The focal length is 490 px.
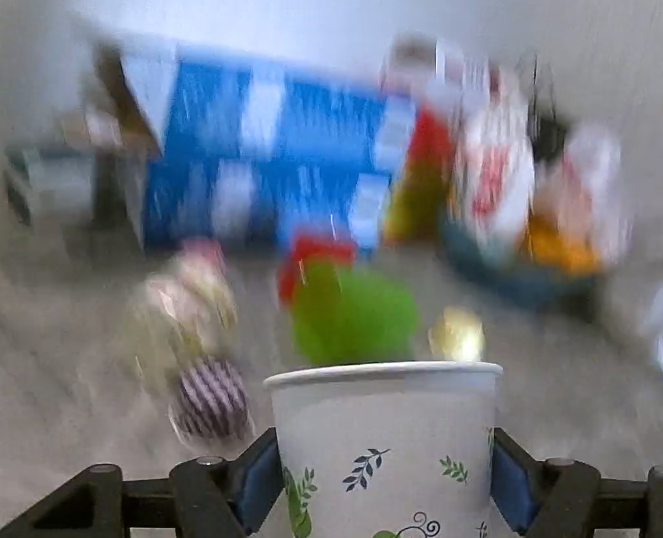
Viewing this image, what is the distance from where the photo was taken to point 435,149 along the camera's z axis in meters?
0.647

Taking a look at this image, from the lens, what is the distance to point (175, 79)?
0.400 metres

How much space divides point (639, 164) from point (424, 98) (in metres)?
0.454

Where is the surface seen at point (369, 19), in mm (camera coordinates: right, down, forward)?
(56, -434, 764)

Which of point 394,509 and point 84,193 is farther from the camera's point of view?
point 84,193

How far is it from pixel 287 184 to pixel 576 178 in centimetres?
34.2

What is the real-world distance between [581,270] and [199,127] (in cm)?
44.2

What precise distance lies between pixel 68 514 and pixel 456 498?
86 mm

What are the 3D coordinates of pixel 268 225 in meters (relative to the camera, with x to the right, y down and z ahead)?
(-0.069, -0.048, 0.532)

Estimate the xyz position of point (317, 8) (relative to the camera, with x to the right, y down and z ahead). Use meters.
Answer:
(-0.033, -0.422, 0.706)

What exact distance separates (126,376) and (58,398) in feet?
0.160

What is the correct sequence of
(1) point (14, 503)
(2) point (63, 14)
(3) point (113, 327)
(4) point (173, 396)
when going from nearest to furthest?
(1) point (14, 503), (4) point (173, 396), (3) point (113, 327), (2) point (63, 14)

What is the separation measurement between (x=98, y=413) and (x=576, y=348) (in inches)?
18.18

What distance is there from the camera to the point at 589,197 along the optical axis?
0.525m

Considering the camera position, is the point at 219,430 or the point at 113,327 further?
the point at 113,327

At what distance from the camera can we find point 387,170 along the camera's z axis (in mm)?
586

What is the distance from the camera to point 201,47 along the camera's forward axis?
63.9 centimetres

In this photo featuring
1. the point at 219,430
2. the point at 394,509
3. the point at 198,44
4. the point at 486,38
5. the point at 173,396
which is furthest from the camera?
the point at 486,38

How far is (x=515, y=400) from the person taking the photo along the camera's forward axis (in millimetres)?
355

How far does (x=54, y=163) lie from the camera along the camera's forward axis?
493mm

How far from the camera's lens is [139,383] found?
0.930 feet

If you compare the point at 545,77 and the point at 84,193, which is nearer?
the point at 84,193

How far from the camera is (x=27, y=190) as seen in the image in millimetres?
457
